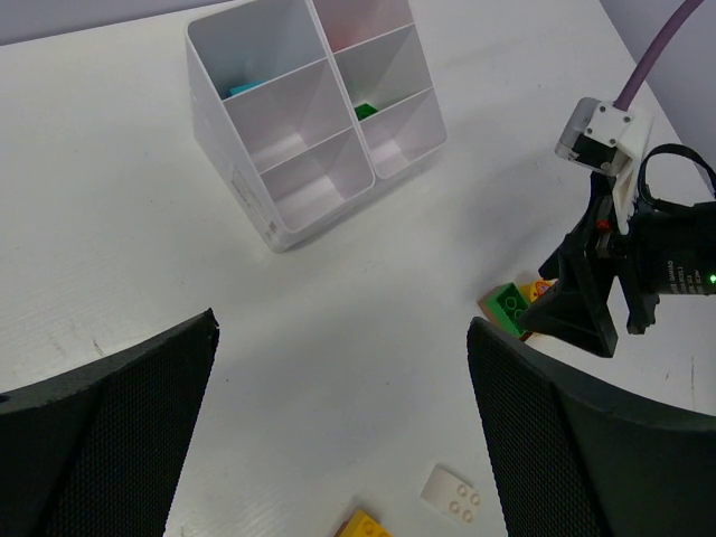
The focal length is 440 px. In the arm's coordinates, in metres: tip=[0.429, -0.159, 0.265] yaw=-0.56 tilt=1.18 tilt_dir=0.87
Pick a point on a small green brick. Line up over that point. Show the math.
Small green brick: at (503, 304)
Spot straight below the gripper: (256, 366)
Error right in the image ≈ 0.239 m
Error up in the image ≈ 0.067 m
Image right, in the arm's axes = (cos(yaw), sin(yaw)) = (cos(-0.56), sin(-0.56)) = (0.847, -0.531)
Image up, in the arm's axes = (-sin(yaw), cos(yaw)) = (0.531, 0.847)
Move = error right × image right + error up × image up = 0.239 × (0.847, -0.531) + 0.067 × (0.531, 0.847) = (0.238, -0.070) m
Goal = tip + move = (0.429, -0.159) + (0.238, -0.070) = (0.667, -0.229) m
Length of the move = √(0.238² + (-0.070)²) = 0.248 m
Lined up already (within 0.02 m)? 0.248 ≥ 0.02, so no
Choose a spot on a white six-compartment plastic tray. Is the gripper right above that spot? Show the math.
White six-compartment plastic tray: at (286, 142)
Spot straight below the gripper: (256, 366)
Error right in the image ≈ 0.011 m
Error up in the image ≈ 0.216 m
Image right, in the arm's axes = (cos(yaw), sin(yaw)) = (cos(-0.56), sin(-0.56)) = (0.847, -0.531)
Image up, in the arm's axes = (-sin(yaw), cos(yaw)) = (0.531, 0.847)
Move = error right × image right + error up × image up = 0.011 × (0.847, -0.531) + 0.216 × (0.531, 0.847) = (0.124, 0.177) m
Goal = tip + move = (0.429, -0.159) + (0.124, 0.177) = (0.553, 0.018) m
Length of the move = √(0.124² + 0.177²) = 0.216 m
Lined up (within 0.02 m)? 0.216 ≥ 0.02, so no
